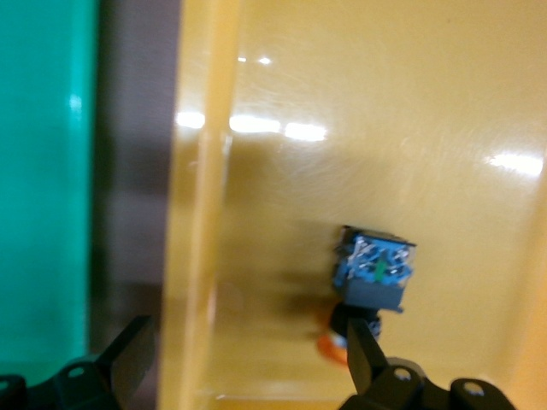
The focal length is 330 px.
### Looking at this photo, what's the depth of the surface at 330,211? [cm]
19.8 centimetres

### Estimate, in the real 3D scene, the distance from the surface at 256,207 to the surface at 207,48. [cm]
8.9 centimetres

### Are the camera and the surface at 13,309 separated by more than 8.6 centimetres? Write 1 for yes and 0 for no.
1

### What's the depth of the surface at 501,122 in this frame? [cm]
20.0 centimetres

### Tell me the distance from the viewpoint to the surface at 500,82. [cm]
19.6 centimetres

